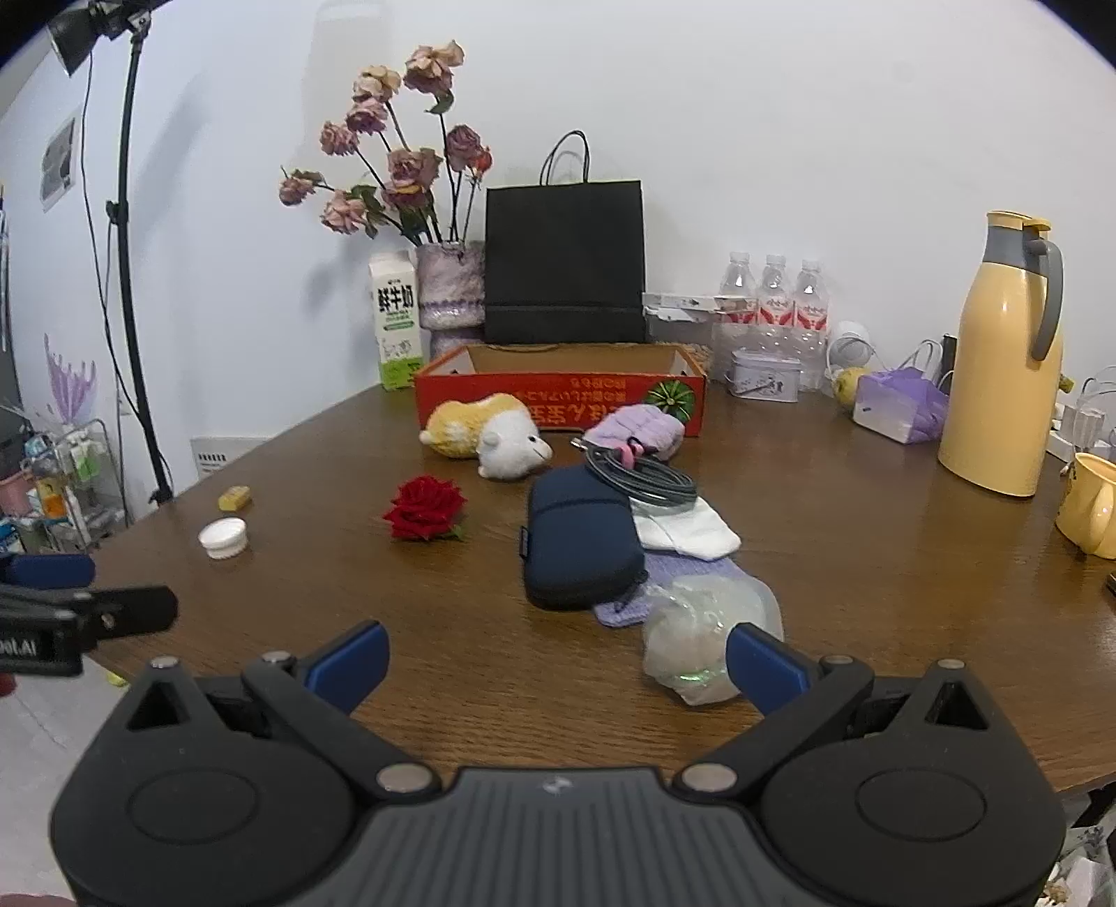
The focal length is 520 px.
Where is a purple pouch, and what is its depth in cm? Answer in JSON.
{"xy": [639, 430], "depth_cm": 46.7}
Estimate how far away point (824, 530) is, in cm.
36.9
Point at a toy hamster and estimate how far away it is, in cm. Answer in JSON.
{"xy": [487, 435], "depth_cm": 44.0}
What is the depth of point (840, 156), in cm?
63.9
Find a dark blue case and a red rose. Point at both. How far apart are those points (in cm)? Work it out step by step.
Dark blue case: pixel (578, 537), depth ≈ 30.9 cm
Red rose: pixel (425, 507), depth ≈ 36.1 cm
Offset across the image ≈ 10.8 cm
Depth offset = 36.1 − 30.9 = 5.2 cm
Straight-line distance = √(offset across the image² + depth offset²) = √(10.8² + 5.2²) = 12.0 cm
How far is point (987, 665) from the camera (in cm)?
21.7
